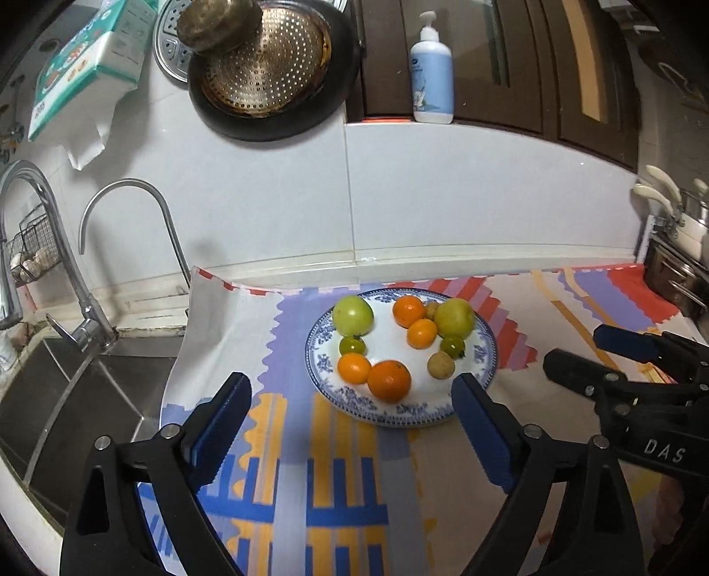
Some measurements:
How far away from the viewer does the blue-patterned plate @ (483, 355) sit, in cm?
Approx. 26.9 cm
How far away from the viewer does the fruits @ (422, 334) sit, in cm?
Approx. 28.9 cm
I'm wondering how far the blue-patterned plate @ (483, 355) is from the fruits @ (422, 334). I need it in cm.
Approx. 7.4 cm
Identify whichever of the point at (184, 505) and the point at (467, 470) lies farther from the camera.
The point at (467, 470)
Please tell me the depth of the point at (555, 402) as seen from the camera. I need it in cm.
Approx. 21.2 cm
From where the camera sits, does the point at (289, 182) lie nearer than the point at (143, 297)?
Yes
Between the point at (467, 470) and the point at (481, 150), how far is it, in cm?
Approx. 38.9 cm
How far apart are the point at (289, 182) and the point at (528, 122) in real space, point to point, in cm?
Approx. 43.3 cm
